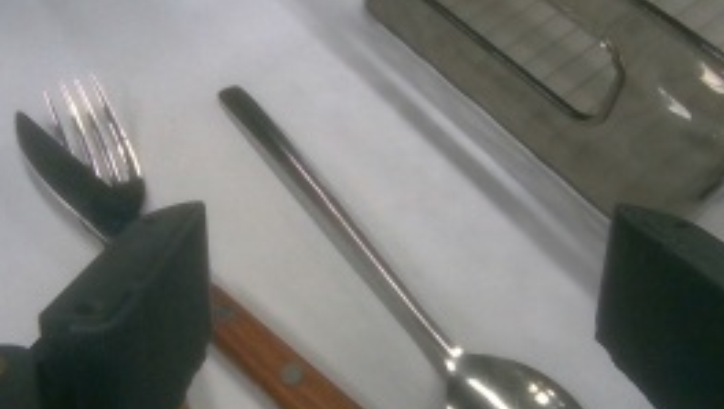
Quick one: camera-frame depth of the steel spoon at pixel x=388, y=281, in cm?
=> 18.7cm
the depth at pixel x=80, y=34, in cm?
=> 24.7cm
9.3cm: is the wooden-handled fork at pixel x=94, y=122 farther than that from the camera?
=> Yes
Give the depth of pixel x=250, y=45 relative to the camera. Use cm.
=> 24.0cm
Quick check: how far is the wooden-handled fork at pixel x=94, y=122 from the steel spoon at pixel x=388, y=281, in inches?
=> 5.0in
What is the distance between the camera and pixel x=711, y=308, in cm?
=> 7.6cm
